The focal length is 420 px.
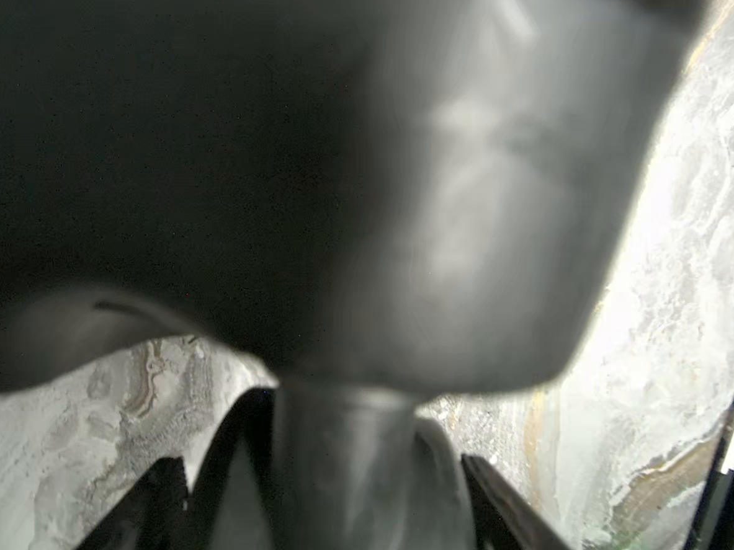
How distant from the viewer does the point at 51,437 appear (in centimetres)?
25.5

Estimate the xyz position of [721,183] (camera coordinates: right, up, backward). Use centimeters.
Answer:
(19.4, 4.8, -24.7)

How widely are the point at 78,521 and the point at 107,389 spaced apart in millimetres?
87

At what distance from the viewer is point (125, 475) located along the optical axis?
0.26 meters

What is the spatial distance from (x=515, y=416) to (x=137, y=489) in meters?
0.23

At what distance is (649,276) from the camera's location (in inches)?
9.92

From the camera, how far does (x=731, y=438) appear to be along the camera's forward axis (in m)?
0.26

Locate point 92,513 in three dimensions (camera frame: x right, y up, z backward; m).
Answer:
(-0.179, -0.145, -0.261)

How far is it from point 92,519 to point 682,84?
0.43 metres

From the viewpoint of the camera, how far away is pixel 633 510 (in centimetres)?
26.8

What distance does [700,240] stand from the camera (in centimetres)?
25.1

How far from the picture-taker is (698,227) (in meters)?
0.25

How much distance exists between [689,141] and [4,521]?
1.550 feet

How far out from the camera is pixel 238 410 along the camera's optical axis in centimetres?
7.9

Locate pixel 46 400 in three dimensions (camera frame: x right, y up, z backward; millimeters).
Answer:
(-206, -76, -252)

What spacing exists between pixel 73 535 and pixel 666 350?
38.2cm

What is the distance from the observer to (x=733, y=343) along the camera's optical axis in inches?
10.15

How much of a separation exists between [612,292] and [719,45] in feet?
0.44
